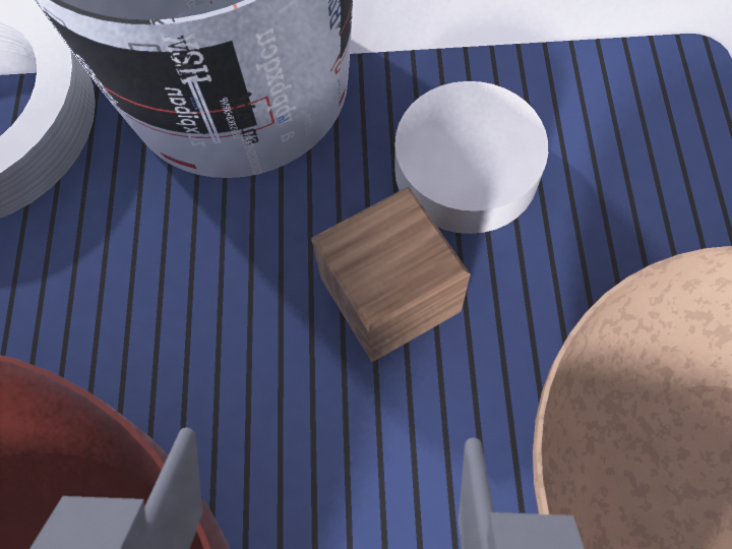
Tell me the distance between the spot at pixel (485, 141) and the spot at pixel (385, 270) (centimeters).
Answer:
7.4
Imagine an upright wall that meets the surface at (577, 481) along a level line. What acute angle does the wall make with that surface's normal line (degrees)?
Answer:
36
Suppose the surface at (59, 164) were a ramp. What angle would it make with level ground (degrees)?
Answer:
90
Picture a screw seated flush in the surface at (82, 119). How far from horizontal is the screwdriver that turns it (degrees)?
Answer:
0
